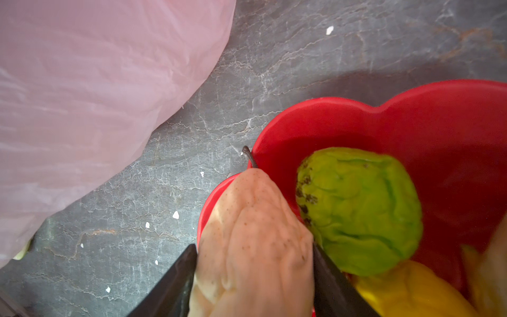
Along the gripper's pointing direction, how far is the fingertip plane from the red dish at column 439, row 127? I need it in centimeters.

3.6 cm.

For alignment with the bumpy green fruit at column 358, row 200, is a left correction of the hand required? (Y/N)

N.

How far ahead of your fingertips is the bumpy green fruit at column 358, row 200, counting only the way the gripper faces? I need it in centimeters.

0.8 cm.

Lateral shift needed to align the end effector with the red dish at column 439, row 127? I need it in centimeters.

Right: 11.1 cm.

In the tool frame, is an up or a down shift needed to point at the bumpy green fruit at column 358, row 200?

Up.

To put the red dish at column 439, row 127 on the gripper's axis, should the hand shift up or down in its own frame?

Up.

